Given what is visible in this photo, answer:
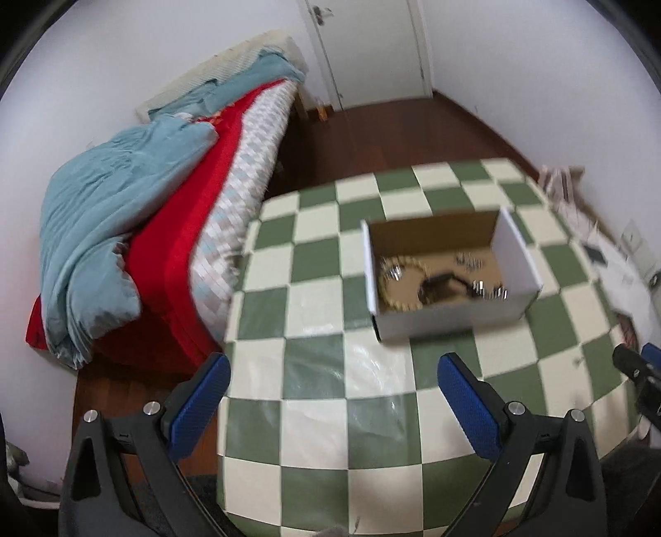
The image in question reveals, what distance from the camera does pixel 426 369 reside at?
0.23 m

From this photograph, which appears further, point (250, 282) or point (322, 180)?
point (322, 180)

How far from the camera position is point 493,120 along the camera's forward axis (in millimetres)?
1016

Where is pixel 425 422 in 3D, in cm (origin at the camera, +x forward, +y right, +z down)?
(20.4, 8.9, 13.7)

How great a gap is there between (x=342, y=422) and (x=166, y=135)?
875mm

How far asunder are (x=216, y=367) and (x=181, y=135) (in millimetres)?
800

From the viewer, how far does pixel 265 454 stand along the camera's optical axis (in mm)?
219

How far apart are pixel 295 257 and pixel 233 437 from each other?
10.13 inches

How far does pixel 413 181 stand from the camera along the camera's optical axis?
39.7 centimetres

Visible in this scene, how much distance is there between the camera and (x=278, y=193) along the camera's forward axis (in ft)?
4.07

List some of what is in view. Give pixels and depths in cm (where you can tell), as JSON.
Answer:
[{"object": "white door", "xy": [372, 46]}, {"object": "black band", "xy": [440, 283]}, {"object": "wooden bead bracelet", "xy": [391, 285]}, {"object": "green-and-cream checkered table", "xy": [331, 372], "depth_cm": 25.8}, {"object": "open cardboard box", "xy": [446, 318], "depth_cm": 21.9}]

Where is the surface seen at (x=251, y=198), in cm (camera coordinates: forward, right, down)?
(53.3, -18.3, -18.5)

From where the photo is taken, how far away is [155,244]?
41.3 cm

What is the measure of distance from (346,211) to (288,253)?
114 millimetres

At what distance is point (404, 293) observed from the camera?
0.29m

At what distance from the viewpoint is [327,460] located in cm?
20.5

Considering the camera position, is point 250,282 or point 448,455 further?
point 250,282

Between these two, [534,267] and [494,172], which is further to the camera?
[494,172]
